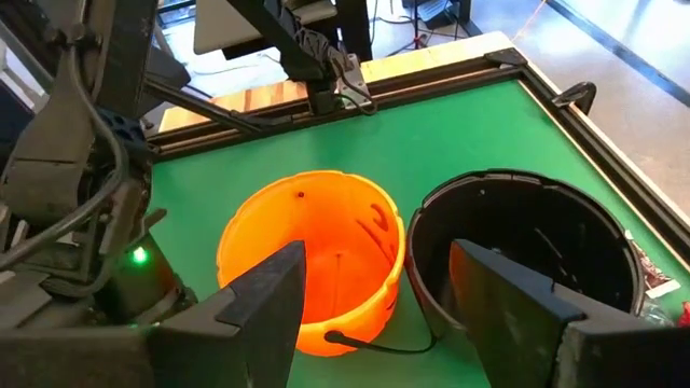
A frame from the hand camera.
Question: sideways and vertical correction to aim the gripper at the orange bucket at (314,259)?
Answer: 57 millimetres to the left, 179 millimetres down

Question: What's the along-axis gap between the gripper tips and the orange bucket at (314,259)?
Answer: 296 millimetres

